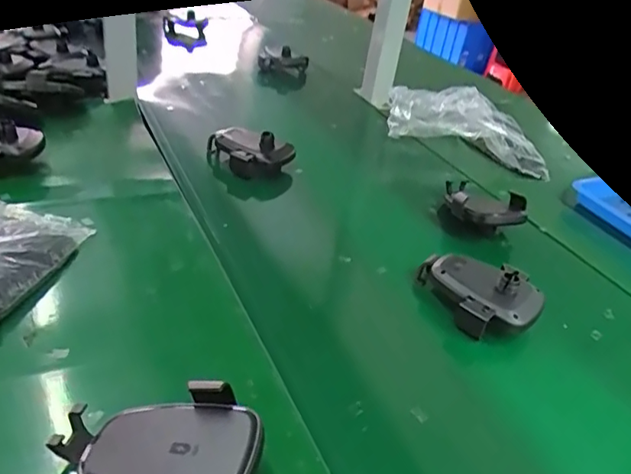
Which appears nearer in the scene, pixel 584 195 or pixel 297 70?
pixel 584 195

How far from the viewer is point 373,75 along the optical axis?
3.295ft

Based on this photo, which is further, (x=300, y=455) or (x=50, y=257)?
(x=50, y=257)

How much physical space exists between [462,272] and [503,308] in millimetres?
49

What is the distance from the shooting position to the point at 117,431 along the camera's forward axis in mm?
340

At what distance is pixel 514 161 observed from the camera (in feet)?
2.718

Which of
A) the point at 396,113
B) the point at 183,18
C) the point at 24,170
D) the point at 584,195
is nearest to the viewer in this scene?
the point at 24,170

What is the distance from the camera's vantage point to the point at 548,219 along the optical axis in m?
0.743

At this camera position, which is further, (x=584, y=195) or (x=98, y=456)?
(x=584, y=195)

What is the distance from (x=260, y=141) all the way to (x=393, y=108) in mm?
250

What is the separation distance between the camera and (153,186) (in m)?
0.647

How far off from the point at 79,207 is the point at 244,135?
23.7 cm

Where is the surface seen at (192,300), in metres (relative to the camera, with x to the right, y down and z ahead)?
(-0.131, 0.068, 0.588)

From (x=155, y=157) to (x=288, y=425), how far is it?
44.3 centimetres

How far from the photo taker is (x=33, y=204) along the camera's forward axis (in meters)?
0.555

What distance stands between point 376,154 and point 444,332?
0.560 metres

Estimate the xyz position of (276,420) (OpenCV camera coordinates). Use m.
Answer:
(-0.028, 0.129, 0.385)

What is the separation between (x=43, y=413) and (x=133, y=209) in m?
0.298

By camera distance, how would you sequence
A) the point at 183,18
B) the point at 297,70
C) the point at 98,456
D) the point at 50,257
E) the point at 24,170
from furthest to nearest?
the point at 183,18 > the point at 297,70 > the point at 24,170 > the point at 50,257 > the point at 98,456

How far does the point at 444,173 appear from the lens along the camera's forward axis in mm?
1022

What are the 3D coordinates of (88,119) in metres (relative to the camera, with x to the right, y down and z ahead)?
(-0.328, -0.169, 0.793)

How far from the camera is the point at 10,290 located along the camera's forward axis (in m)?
0.433

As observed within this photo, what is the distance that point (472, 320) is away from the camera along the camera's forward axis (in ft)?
1.604
